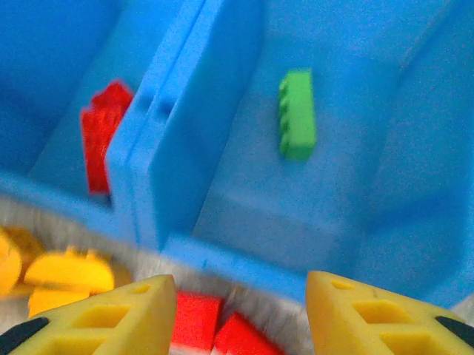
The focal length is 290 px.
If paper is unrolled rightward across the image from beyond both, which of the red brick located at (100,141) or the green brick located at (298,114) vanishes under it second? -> The green brick
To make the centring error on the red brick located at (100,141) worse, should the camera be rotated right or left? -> Right
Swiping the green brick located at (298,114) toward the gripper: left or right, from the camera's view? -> Left
